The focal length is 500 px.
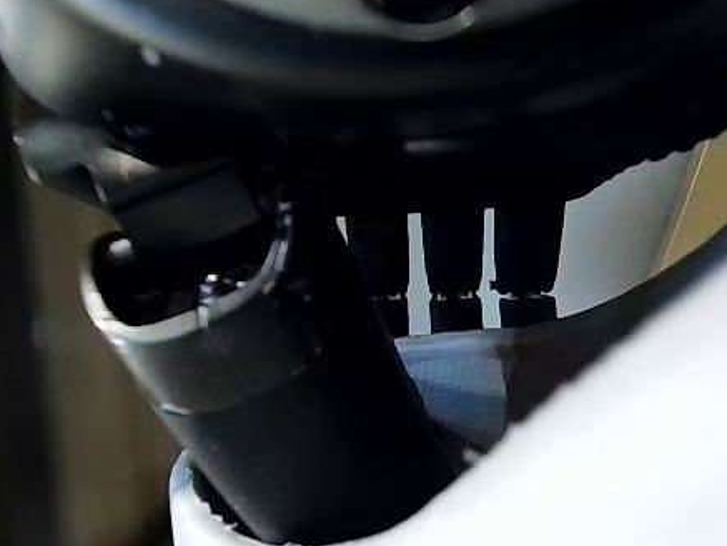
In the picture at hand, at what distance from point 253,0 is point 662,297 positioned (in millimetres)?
49

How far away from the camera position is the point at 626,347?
0.170 ft

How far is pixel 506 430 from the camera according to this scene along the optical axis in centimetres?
7.0

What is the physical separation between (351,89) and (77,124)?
0.093ft

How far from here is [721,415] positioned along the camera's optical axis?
0.137ft

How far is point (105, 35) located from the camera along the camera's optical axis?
0.044m

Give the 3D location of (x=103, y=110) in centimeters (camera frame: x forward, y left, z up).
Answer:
(5.1, 2.4, 1.5)

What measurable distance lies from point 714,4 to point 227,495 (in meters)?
0.066

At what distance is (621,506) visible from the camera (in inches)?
1.65

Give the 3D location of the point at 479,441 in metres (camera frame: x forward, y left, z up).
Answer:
(0.070, -0.017, -0.025)

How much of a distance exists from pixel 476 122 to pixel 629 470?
0.039 m

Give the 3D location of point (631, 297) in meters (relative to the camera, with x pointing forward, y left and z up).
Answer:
(0.067, -0.037, -0.003)

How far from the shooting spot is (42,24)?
4.5 centimetres

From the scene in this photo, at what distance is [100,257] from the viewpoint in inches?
2.48

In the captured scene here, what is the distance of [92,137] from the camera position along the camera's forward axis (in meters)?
0.054

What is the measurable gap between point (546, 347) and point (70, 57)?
6.6cm

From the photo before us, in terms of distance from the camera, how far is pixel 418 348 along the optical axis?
0.085 meters

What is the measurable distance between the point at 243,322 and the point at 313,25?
0.025 meters
